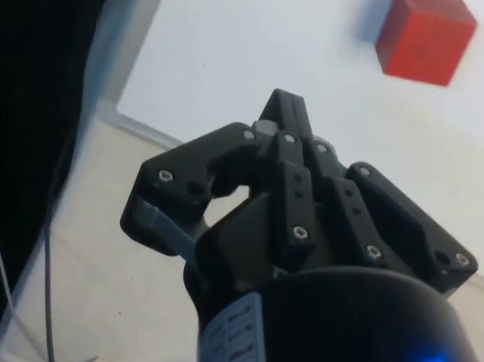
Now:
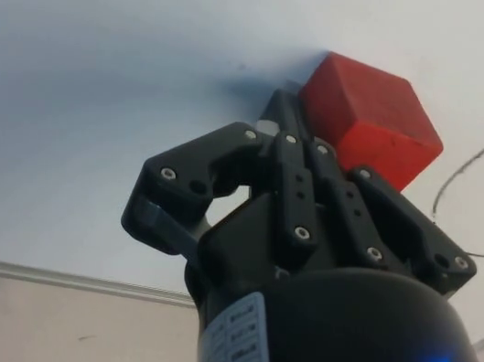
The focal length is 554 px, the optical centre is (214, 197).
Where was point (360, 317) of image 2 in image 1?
on the gripper
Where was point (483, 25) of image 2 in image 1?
out of view
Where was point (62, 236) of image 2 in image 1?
hidden
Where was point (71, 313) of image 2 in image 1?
hidden
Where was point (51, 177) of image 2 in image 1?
[293, 86]
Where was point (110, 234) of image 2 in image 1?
hidden
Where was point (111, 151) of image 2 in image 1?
[338, 68]
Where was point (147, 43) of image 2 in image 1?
out of view
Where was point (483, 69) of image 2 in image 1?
out of view
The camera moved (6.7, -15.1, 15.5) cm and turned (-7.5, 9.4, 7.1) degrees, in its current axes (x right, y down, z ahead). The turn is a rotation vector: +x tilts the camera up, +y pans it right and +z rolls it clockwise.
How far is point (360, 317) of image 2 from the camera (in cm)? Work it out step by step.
In image 1: it moves with the camera, so can't triangulate
Depth by eye ≈ 10.7 cm
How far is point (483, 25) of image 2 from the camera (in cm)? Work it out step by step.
In image 1: out of view, so can't triangulate
Depth by eye ≈ 27.0 cm
